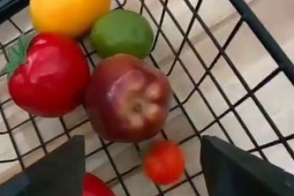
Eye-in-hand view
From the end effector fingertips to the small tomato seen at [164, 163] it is 0.113 m.
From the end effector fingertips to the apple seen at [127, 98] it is 0.076 m.
